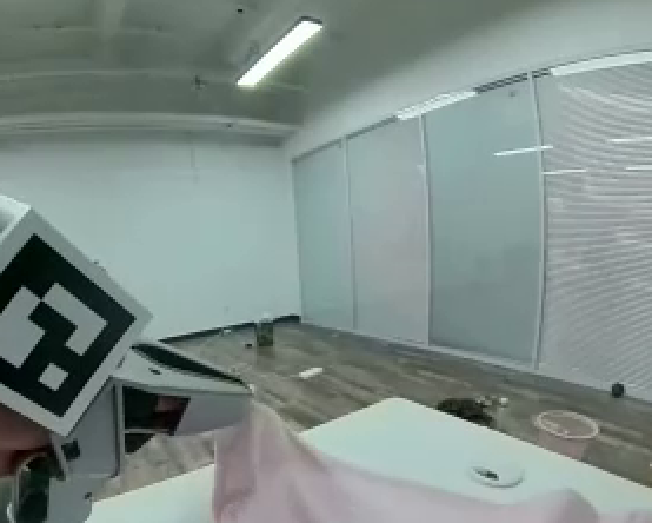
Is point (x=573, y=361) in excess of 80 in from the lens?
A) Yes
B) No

A)

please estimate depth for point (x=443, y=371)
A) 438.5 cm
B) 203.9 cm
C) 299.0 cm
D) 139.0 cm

C)

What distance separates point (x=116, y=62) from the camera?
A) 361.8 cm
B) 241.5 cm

A)

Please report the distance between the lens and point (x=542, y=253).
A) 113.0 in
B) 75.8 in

A)

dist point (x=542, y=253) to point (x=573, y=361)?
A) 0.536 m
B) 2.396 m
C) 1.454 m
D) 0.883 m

D)

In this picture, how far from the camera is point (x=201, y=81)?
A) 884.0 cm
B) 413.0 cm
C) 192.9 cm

B)

